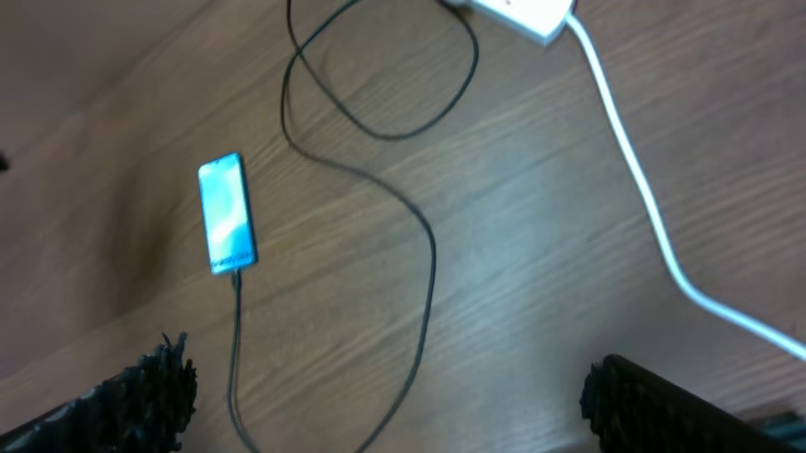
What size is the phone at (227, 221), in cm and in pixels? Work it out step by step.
True size ≈ 15.8 cm
Opposite edges: (218, 158), (235, 269)
Size in pixels = sqrt((235 - 218)^2 + (269 - 158)^2) = 112 px
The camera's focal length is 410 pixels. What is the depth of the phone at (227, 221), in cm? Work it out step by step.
Depth = focal length * true size / size in pixels = 410 * 15.8 / 112 = 57.8 cm
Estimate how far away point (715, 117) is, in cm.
38.0
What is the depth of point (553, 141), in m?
0.428
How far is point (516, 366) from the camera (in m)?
0.421
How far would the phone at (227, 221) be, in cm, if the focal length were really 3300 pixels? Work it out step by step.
Depth = focal length * true size / size in pixels = 3300 * 15.8 / 112 = 465.5 cm
